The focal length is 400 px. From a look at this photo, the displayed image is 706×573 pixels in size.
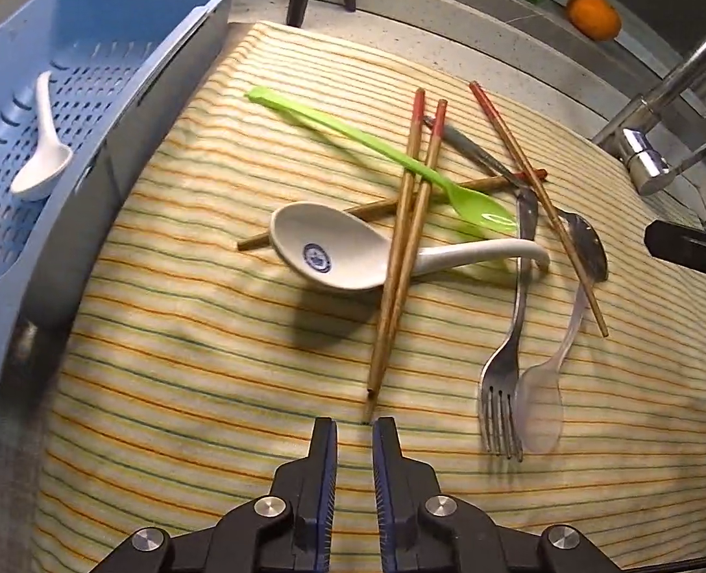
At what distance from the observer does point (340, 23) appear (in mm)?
355

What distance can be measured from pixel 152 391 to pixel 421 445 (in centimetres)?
11.3

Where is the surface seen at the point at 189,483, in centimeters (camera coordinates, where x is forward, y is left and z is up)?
(12.7, 6.2, -7.2)

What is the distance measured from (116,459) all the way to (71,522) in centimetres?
3.8

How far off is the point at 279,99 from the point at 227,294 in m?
0.13

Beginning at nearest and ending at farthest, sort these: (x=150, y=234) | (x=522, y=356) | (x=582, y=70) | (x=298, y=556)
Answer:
1. (x=298, y=556)
2. (x=150, y=234)
3. (x=522, y=356)
4. (x=582, y=70)

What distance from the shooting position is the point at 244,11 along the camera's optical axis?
0.33 meters

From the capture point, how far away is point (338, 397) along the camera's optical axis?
0.518 feet

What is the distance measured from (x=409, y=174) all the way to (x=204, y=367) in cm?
14.3

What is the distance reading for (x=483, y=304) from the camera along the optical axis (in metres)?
0.20

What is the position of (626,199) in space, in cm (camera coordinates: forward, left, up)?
(29.4, -24.5, 8.5)

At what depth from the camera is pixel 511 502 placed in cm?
15.5

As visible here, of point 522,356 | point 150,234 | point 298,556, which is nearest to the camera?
point 298,556

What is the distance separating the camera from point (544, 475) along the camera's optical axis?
165 millimetres

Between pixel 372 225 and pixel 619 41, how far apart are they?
1.910 feet

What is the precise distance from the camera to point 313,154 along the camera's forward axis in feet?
0.70

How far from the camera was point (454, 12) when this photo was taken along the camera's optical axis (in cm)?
36.7

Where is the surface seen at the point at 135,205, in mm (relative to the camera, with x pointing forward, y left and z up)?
(172, 106, 42)

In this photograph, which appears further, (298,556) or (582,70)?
(582,70)

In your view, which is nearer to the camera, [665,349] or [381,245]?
[381,245]

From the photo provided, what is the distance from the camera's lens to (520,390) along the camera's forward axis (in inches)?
7.21

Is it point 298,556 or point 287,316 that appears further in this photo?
point 287,316
